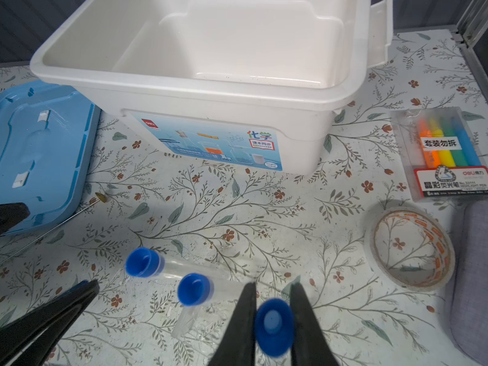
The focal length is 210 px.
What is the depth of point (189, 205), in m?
0.31
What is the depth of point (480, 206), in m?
0.24
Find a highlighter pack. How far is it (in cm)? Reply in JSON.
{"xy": [446, 170], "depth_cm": 27.4}
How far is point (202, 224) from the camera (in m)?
0.30
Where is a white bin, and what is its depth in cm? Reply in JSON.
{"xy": [263, 74], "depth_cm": 39.4}
